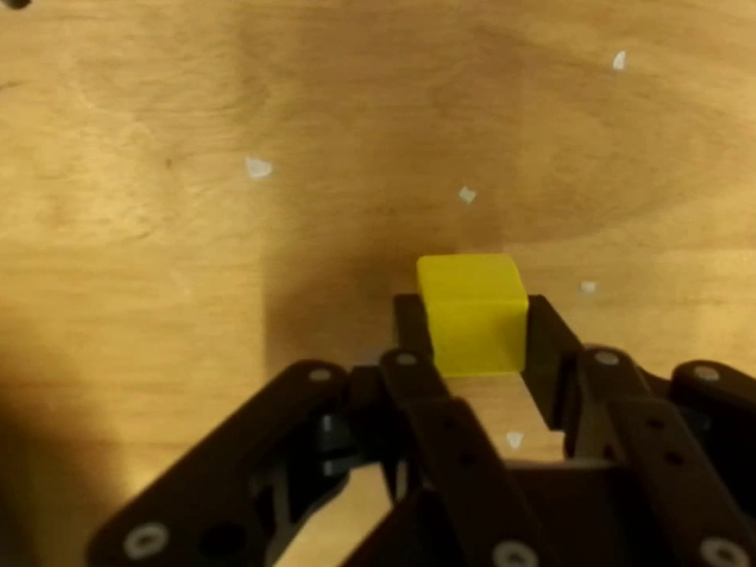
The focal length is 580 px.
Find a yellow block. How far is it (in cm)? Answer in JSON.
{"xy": [472, 292], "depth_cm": 15.7}
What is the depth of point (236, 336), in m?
0.18
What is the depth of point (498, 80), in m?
0.17
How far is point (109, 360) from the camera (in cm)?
17.8
